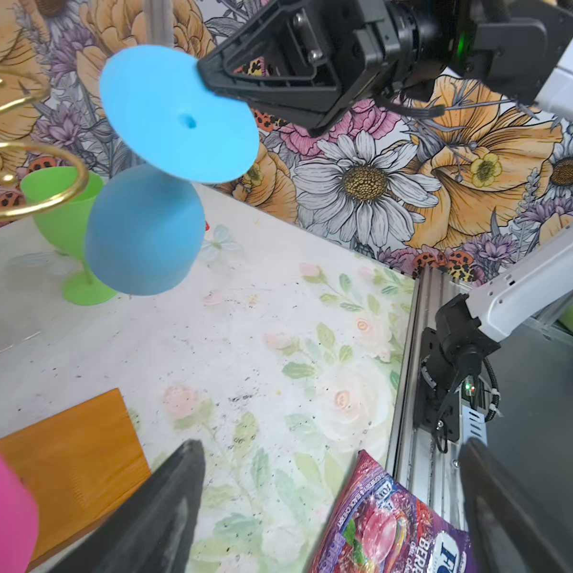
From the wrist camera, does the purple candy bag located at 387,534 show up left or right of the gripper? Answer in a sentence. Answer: Compared with the jaws, the purple candy bag located at 387,534 is off to the right.
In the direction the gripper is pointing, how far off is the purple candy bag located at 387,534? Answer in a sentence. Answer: The remaining forward travel before the fingers are even with the purple candy bag located at 387,534 is 13.3cm.
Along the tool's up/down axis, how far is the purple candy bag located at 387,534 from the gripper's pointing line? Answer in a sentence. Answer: In the end effector frame, the vertical misalignment between the approach axis and the purple candy bag located at 387,534 is 30.6cm down.
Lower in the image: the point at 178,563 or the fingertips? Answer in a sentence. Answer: In the image, the point at 178,563 appears lower than the fingertips.
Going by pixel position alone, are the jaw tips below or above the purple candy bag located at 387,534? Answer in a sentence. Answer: The jaw tips appear above the purple candy bag located at 387,534 in the image.
